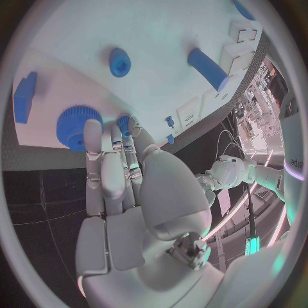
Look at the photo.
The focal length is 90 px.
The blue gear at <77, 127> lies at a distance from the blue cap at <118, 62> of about 7.3 cm.
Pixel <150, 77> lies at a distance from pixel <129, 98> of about 2.9 cm.
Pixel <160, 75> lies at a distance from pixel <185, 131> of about 29.2 cm.
